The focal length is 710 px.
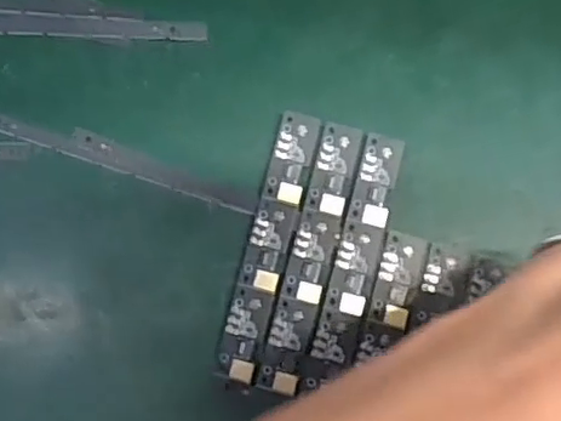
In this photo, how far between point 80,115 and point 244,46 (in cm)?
5.2

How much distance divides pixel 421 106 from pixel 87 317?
0.369 ft

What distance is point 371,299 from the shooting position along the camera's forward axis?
0.196 meters

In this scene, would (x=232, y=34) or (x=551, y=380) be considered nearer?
(x=551, y=380)

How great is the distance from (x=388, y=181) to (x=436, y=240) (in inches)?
0.83

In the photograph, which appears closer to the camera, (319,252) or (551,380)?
(551,380)

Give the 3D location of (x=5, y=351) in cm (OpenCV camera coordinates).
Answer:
(-7.8, 4.0, 19.6)

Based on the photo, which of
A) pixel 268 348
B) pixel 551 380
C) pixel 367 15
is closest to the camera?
pixel 551 380

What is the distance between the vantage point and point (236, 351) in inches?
7.57

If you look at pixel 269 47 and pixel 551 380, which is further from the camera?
pixel 269 47

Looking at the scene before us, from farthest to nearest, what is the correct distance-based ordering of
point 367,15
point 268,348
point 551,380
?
point 367,15, point 268,348, point 551,380

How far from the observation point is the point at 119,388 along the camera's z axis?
0.194 metres

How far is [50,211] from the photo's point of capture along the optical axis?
0.202m

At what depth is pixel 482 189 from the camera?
203mm

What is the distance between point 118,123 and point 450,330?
116 millimetres

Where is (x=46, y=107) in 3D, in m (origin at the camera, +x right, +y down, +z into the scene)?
(-0.068, -0.030, 0.205)

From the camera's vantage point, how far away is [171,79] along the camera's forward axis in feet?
0.677

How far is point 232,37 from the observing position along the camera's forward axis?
209 millimetres

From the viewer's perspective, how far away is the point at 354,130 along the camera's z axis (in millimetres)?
204

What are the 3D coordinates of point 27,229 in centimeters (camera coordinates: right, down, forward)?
(-7.3, 0.6, 20.1)

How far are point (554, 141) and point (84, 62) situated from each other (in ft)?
0.447

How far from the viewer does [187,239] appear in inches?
7.85
